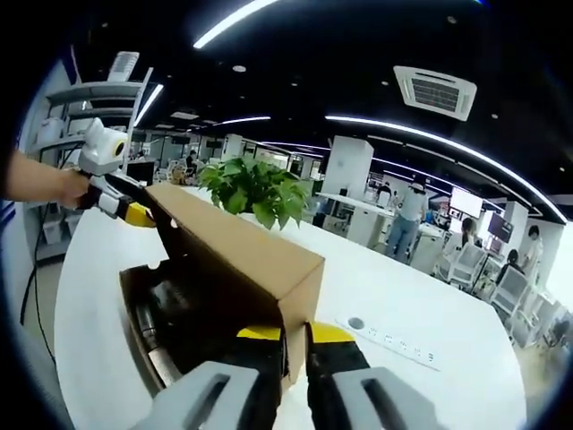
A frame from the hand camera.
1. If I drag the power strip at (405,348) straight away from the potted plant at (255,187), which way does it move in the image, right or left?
right
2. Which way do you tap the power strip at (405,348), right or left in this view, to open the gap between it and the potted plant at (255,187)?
right
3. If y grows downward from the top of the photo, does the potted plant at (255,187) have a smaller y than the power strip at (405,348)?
yes
